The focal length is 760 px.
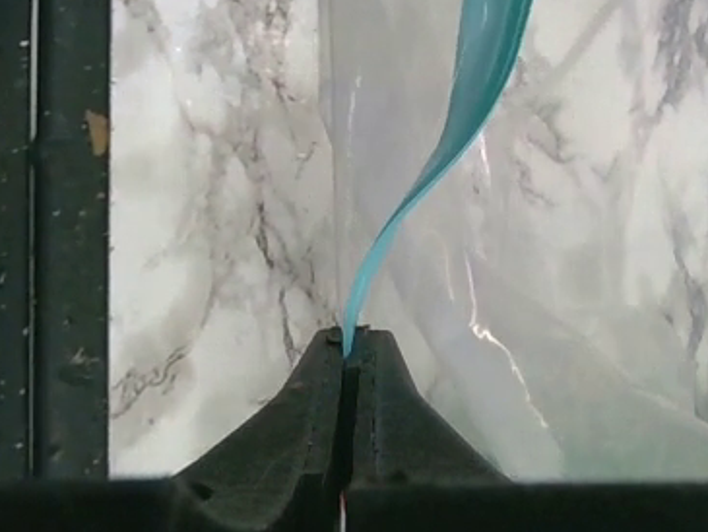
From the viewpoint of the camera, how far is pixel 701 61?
42.1 cm

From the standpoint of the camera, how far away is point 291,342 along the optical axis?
357 mm

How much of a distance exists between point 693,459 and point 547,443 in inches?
3.43

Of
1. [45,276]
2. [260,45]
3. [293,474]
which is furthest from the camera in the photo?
[260,45]

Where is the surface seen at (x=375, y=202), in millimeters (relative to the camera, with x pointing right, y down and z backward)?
(11, -31, -370)

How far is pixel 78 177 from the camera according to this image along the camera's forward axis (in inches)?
13.35

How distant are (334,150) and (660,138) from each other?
186 millimetres

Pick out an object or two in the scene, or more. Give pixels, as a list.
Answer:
- zipper (499, 10)

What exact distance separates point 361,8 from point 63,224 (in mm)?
174

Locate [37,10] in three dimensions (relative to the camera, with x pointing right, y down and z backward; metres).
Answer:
(-0.139, -0.113, -0.338)

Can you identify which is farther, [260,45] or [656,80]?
[656,80]

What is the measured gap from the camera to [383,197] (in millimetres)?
371

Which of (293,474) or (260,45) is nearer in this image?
(293,474)

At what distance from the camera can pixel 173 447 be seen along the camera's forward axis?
1.123ft

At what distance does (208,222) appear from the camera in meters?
0.35

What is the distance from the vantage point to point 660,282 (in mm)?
408

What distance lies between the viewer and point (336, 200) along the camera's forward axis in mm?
365

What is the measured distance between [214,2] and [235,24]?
1.4 centimetres
